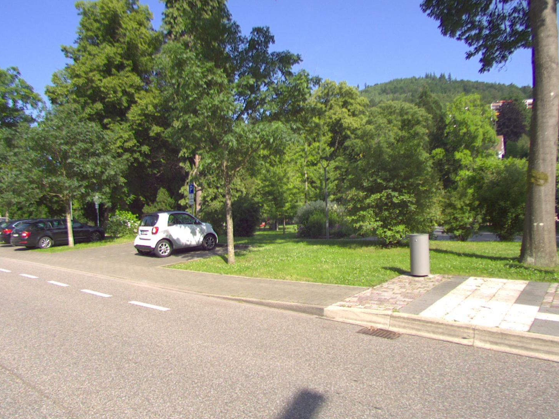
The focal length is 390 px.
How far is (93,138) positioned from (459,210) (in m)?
15.2

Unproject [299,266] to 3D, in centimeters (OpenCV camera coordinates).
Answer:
(49, 136, 942)

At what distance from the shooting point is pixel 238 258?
39.1ft

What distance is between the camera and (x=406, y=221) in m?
12.3

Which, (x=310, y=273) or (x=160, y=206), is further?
(x=160, y=206)

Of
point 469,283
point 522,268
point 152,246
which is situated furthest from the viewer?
point 152,246

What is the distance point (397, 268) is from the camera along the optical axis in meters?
8.25

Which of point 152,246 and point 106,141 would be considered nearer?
point 152,246

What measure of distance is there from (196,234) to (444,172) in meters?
8.32

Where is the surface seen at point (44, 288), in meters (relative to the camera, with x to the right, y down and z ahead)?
(-5.32, 1.74, 8.49)

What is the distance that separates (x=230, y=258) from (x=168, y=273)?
8.39ft

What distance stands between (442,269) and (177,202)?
30.9 metres

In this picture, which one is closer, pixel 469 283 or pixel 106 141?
pixel 469 283

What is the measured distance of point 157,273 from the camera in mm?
9855

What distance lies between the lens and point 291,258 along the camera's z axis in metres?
11.0

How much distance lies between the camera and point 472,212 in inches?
529

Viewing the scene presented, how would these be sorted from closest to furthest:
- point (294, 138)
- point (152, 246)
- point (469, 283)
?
point (469, 283), point (294, 138), point (152, 246)

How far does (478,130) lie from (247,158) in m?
83.2

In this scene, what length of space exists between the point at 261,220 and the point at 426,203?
9.06 meters

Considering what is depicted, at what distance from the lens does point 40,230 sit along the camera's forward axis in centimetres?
1853

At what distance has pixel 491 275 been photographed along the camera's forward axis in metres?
7.29

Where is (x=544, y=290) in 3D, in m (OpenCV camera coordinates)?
(3.95, 1.17, 5.90)

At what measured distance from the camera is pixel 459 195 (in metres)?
13.5
